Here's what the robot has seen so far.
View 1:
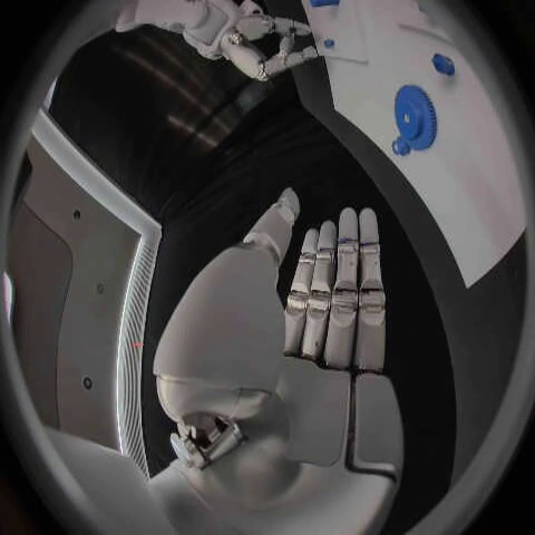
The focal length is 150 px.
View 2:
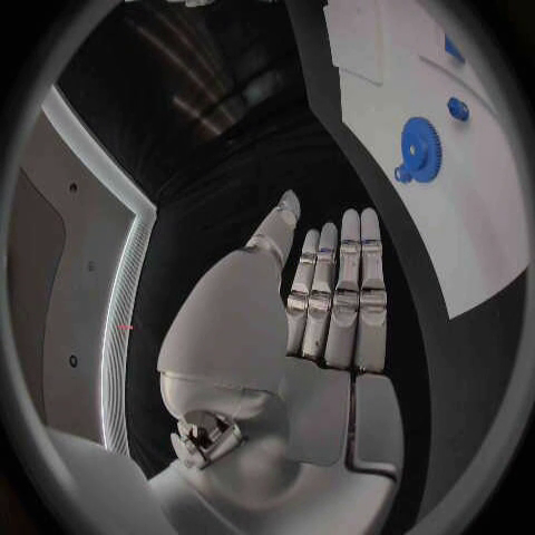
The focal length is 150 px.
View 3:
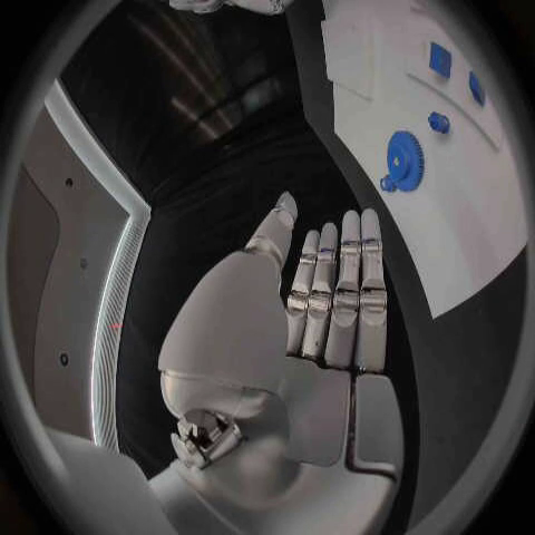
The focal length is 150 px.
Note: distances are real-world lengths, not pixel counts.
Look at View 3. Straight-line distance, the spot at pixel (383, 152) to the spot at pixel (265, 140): 130.1 cm.
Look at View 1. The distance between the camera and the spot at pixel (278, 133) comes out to 112.9 cm.
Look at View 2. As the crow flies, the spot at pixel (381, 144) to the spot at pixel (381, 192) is 7.7 cm.
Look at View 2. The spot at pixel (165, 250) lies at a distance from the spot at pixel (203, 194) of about 56.5 cm.
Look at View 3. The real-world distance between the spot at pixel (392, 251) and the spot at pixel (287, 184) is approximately 84.5 cm.
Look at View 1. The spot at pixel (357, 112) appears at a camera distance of 19.6 cm.
